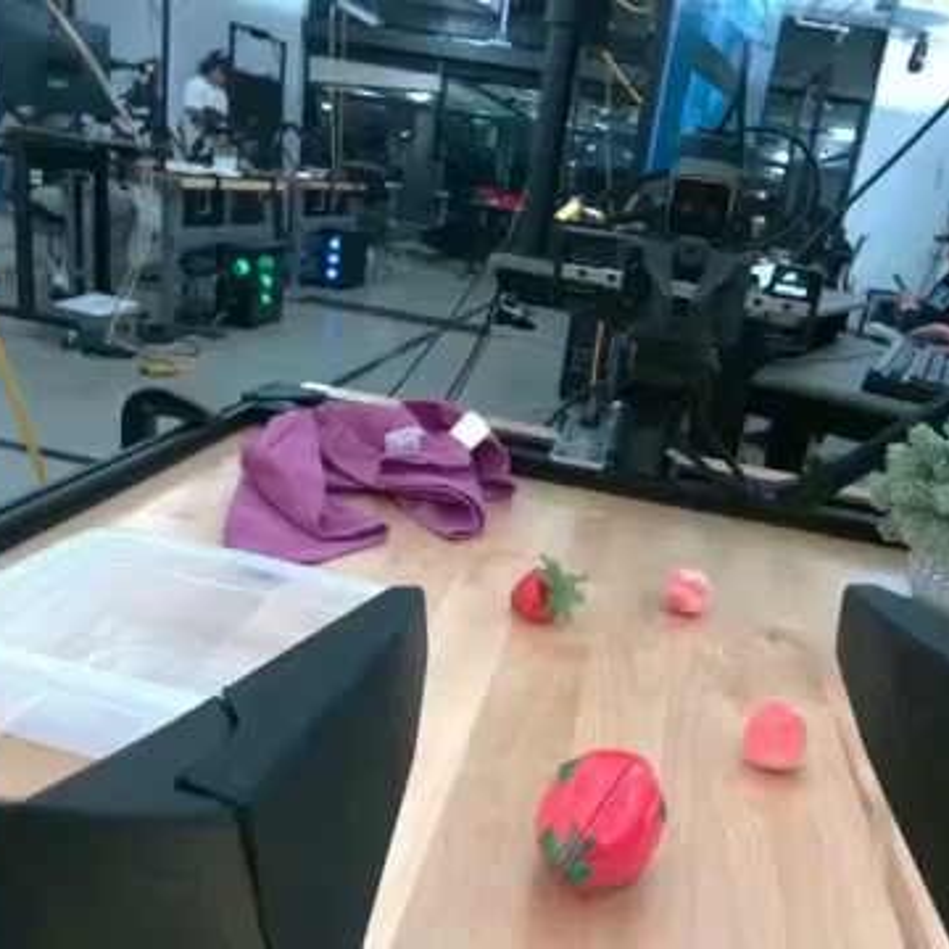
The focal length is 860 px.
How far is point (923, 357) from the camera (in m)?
1.255
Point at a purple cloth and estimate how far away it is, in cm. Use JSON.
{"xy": [338, 449], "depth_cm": 69.3}
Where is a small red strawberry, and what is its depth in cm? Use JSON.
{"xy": [549, 589], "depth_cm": 51.8}
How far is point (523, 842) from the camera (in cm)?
34.7
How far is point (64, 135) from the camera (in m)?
3.749
